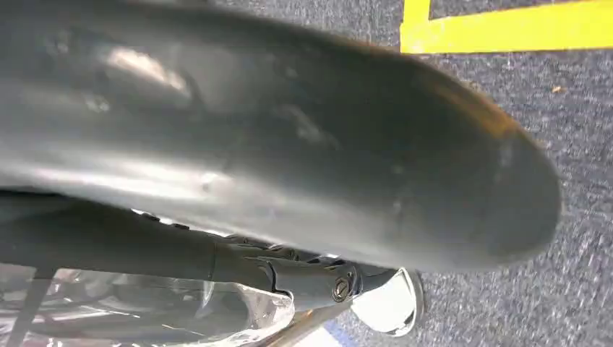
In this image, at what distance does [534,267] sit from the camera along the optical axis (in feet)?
1.671

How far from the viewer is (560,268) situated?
0.482m
